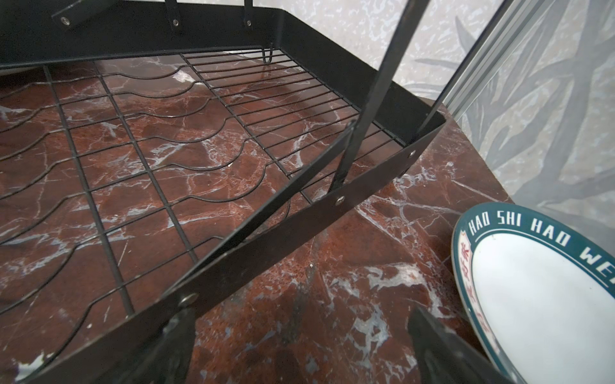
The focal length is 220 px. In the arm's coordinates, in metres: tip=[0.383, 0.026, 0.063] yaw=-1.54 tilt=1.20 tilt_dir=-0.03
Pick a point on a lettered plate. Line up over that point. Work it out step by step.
Lettered plate: pixel (548, 300)
Spot straight below the gripper: (283, 342)
Gap right in the image ≈ 0.231 m
Gap up in the image ≈ 0.034 m
Image right, in the arm's axes = (cos(yaw), sin(yaw)) = (cos(-1.54), sin(-1.54)) = (0.031, -1.000)
Image up, in the arm's axes = (-sin(yaw), cos(yaw)) = (1.000, 0.031)
Move = gap right * image right + gap up * image up = 0.231 * (0.031, -1.000) + 0.034 * (1.000, 0.031) = (0.041, -0.230) m
New position = tip + move = (0.383, 0.026) + (0.041, -0.230) = (0.424, -0.204) m
Distance to move = sqrt(0.041^2 + (-0.230)^2) = 0.234 m
Lined up to begin with (within 0.02 m)? 0.234 >= 0.02, so no
